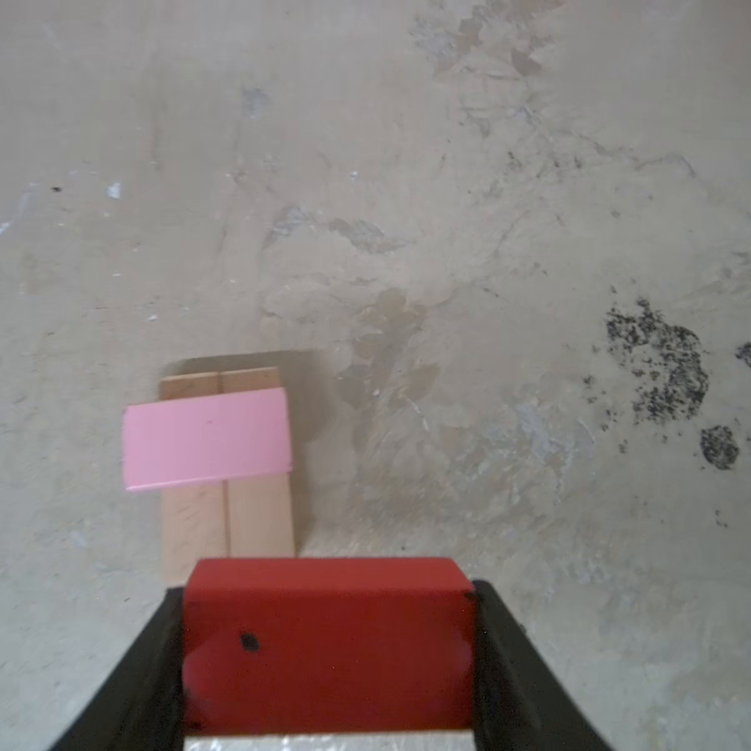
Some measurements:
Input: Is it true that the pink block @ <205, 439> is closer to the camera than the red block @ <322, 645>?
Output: no
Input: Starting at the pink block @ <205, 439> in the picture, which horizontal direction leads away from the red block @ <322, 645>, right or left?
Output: left
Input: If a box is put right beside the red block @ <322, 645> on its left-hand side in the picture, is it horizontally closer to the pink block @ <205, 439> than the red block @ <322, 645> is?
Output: yes
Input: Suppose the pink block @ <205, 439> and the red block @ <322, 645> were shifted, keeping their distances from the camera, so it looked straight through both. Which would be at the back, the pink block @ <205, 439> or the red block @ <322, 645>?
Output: the pink block
